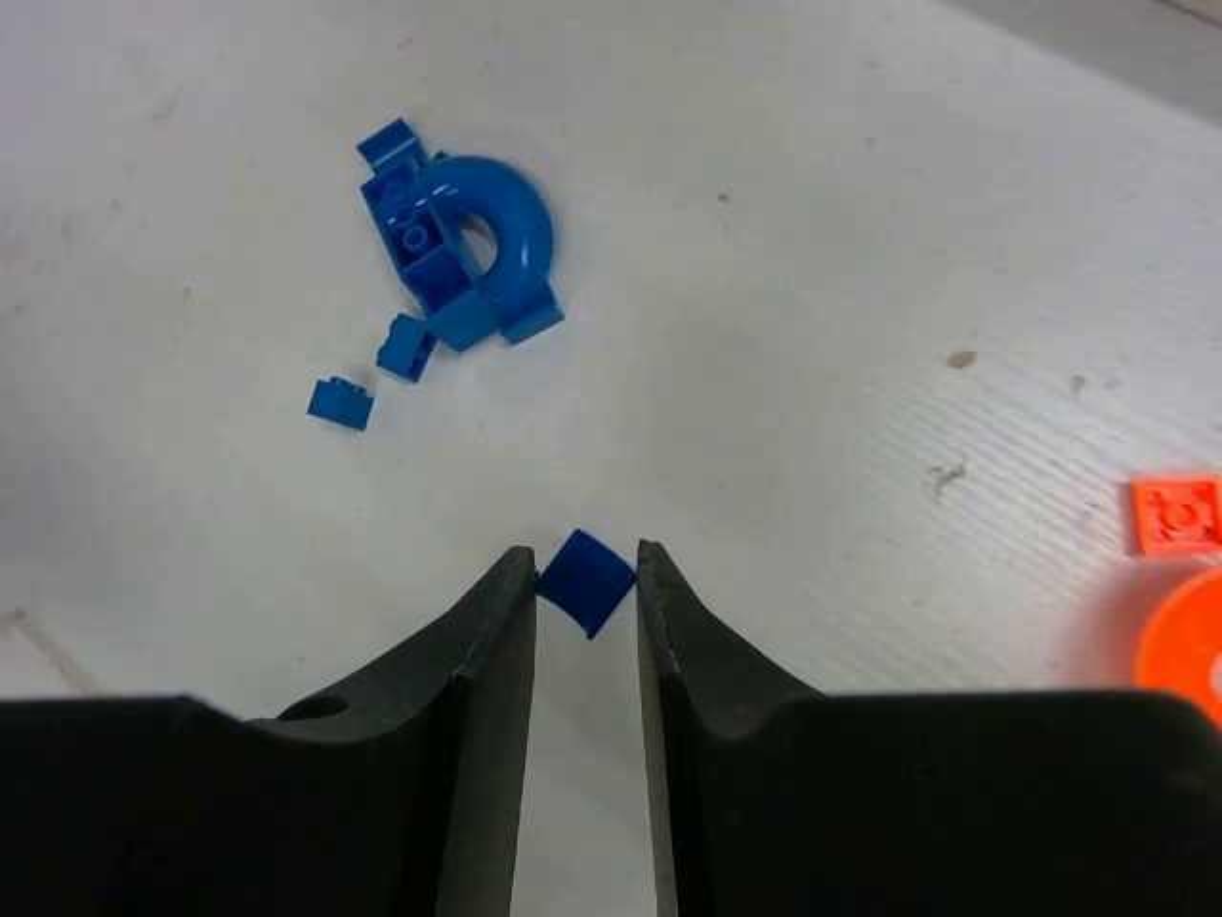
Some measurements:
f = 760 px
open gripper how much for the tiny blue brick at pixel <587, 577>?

0.016 m

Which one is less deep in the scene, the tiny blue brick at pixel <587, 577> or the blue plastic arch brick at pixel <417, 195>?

the tiny blue brick

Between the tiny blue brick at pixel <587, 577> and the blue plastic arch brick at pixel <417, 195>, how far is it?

0.109 m

